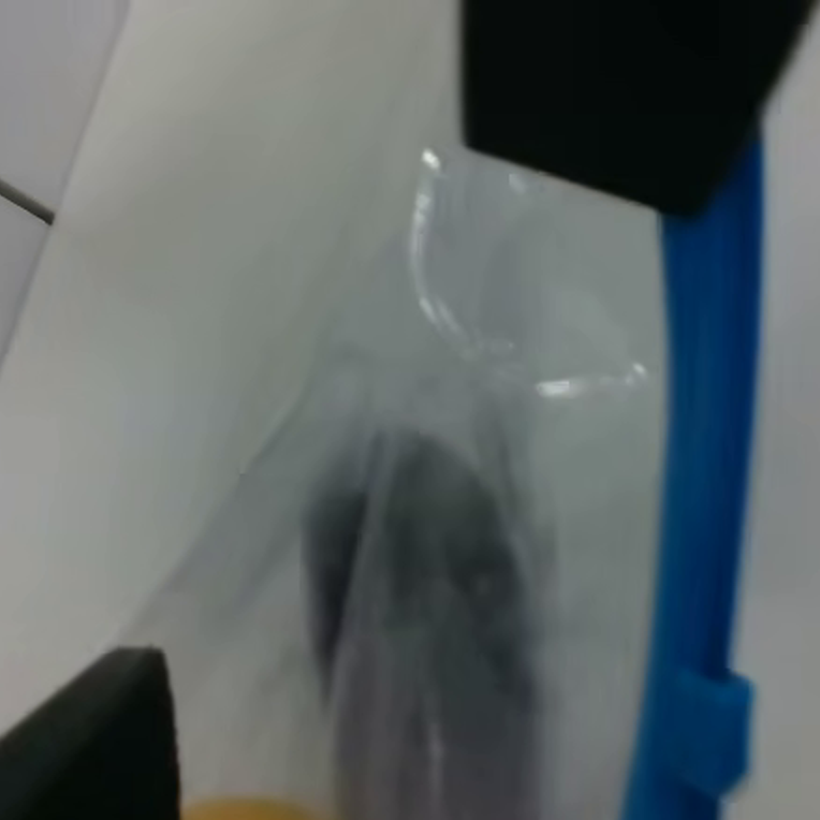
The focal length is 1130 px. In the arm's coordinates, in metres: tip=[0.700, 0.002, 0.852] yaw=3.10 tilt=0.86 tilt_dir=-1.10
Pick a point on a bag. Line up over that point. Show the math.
Bag: pixel (424, 536)
Going straight down, the gripper lands at: (758, 763)
Error right in the image ≈ -0.068 m
Error up in the image ≈ 0.048 m
Image right, in the arm's axes = (cos(yaw), sin(yaw)) = (cos(3.10), sin(3.10)) = (-0.999, 0.042)
Image up, in the arm's axes = (-sin(yaw), cos(yaw)) = (-0.042, -0.999)
Move = error right × image right + error up × image up = -0.068 × (-0.999, 0.042) + 0.048 × (-0.042, -0.999) = (0.066, -0.051) m
Target = tip + move = (0.700, 0.002) + (0.066, -0.051) = (0.766, -0.049) m
Distance to move = √(0.066² + (-0.051)²) = 0.083 m
Lined up before moving (within 0.02 m)? 0.083 ≥ 0.02, so no
